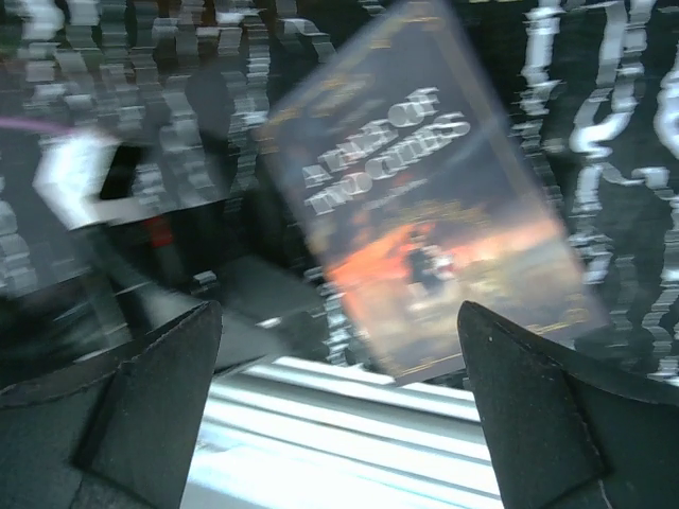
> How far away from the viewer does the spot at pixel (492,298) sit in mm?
269 millimetres
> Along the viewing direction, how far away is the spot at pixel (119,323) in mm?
223 millimetres
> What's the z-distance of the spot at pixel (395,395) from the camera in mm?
330 millimetres
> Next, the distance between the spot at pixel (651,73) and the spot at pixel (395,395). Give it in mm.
264 millimetres
